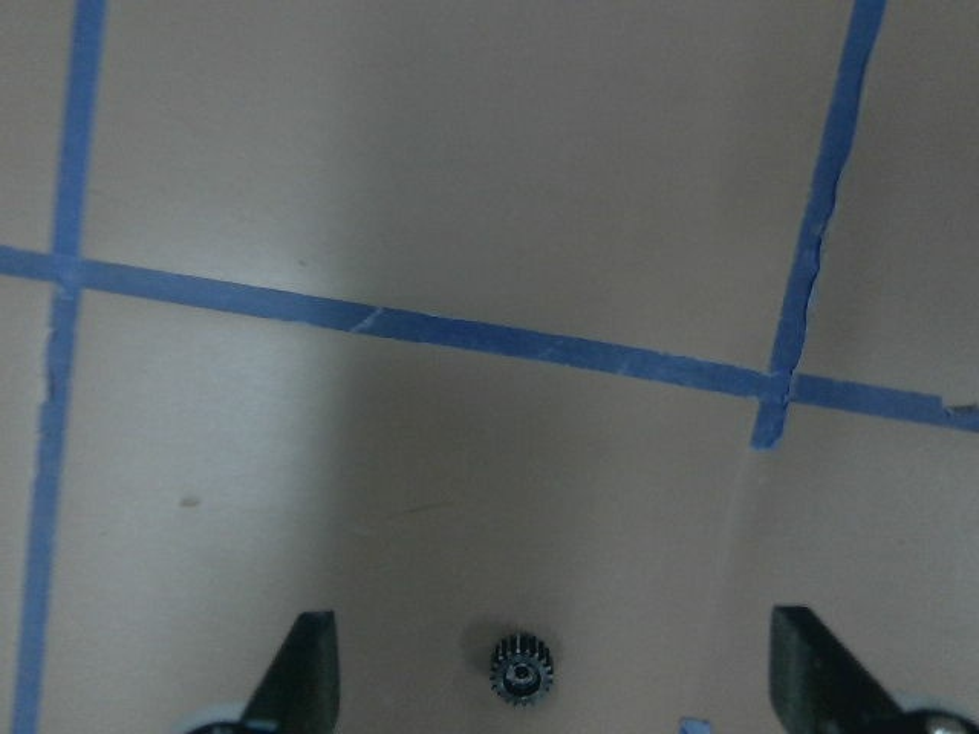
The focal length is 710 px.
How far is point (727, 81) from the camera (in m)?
0.217
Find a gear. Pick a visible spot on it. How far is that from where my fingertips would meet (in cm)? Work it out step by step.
Where the fingertips would meet: at (548, 623), depth ≈ 16.0 cm
Gear: at (520, 672), depth ≈ 24.3 cm
Forward = object depth − fingertip depth = 24.3 − 16.0 = 8.3 cm
Right of the fingertips ≈ -0.3 cm
Down from the fingertips ≈ 4.7 cm
Distance = √(forward² + right² + down²) = √(8.3² + (-0.3)² + 4.7²) = 9.5 cm
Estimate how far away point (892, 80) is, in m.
0.216
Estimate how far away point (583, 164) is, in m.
0.221
